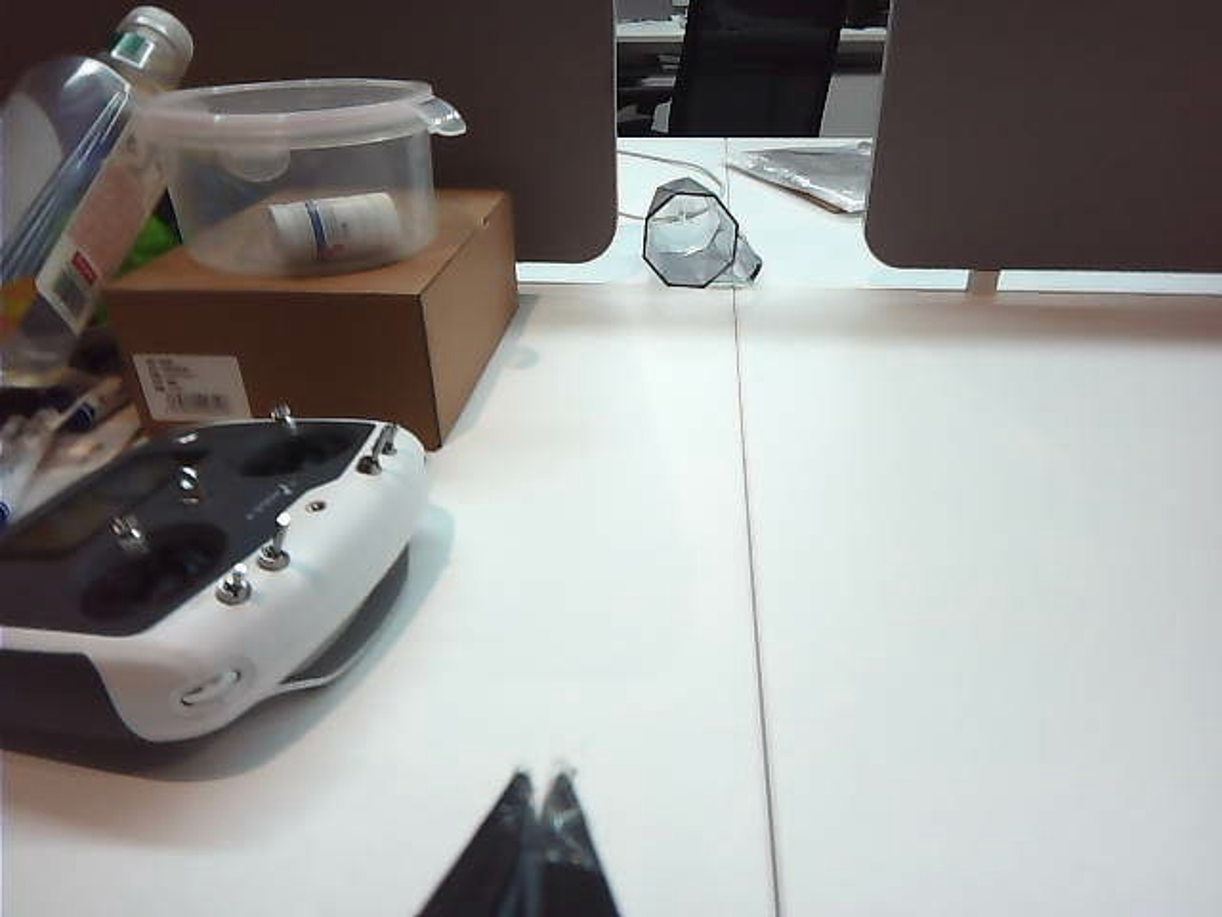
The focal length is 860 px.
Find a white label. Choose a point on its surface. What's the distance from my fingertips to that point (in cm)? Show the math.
Where the fingertips would meet: pixel (542, 808), depth: about 9.5 cm
White label: pixel (188, 386), depth: about 49.0 cm
Forward = object depth - fingertip depth = 49.0 - 9.5 = 39.5 cm
Right of the fingertips: about -23.8 cm
Down from the fingertips: about -8.0 cm
Distance = sqrt(forward^2 + right^2 + down^2) = sqrt(39.5^2 + (-23.8)^2 + (-8.0)^2) = 46.8 cm
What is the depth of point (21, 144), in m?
0.468
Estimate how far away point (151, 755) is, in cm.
30.7
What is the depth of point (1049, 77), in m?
0.616
